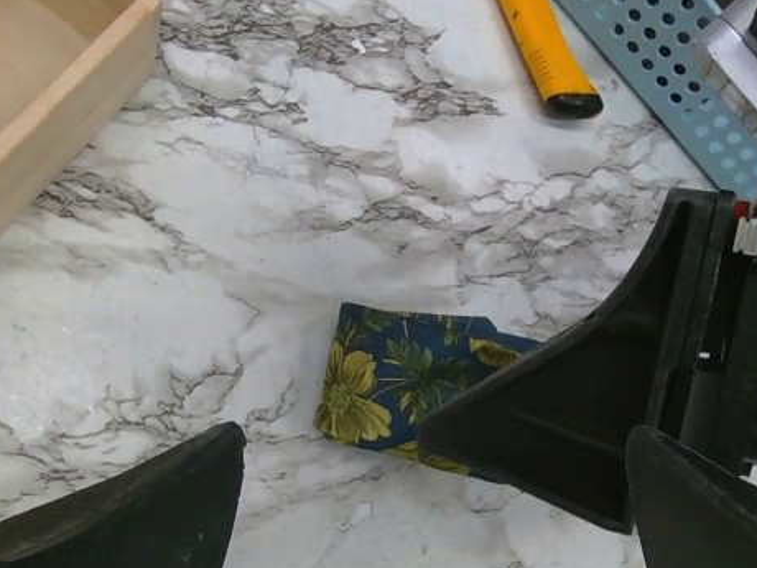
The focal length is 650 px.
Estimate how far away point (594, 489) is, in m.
0.201
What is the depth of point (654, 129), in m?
0.450
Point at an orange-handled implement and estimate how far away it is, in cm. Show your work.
Position in the image: (537, 30)
Edge pixels: (516, 47), (558, 24)
Apparent size = √((558 - 516)² + (47 - 24)²) = 48 px
Real size ≈ 2.9 cm
Distance from the camera = focal length × real size / apparent size = 650 × 2.9 / 48 = 39.3 cm
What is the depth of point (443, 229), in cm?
35.3
